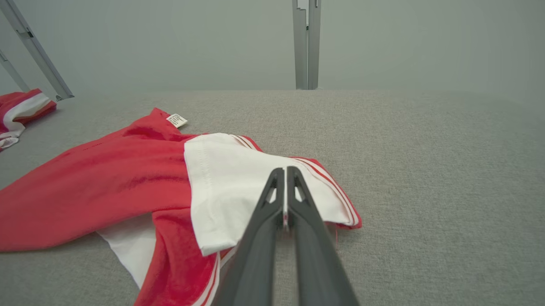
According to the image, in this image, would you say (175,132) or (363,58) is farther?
(363,58)

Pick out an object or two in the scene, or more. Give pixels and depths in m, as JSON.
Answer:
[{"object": "white sleeve", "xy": [232, 184], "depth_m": 0.197}]

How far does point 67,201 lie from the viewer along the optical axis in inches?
8.33

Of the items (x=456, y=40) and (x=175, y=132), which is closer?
(x=175, y=132)

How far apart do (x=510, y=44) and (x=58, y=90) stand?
1.604 meters

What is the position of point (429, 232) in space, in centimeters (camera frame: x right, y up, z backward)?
(13.6, -6.9, -18.6)

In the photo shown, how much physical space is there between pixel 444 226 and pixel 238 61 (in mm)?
698

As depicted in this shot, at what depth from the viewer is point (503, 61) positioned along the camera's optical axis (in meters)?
0.575

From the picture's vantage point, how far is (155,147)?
24.4 cm

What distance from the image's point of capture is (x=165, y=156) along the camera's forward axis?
0.218 meters

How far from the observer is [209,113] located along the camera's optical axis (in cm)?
37.6

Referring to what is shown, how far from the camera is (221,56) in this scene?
0.725 metres

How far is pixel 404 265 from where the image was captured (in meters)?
0.170

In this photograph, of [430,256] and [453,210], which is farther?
[453,210]

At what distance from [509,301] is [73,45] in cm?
121.7

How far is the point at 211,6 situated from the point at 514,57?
0.851 m

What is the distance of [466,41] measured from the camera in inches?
22.37

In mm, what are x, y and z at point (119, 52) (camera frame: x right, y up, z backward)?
(-537, 354, -784)
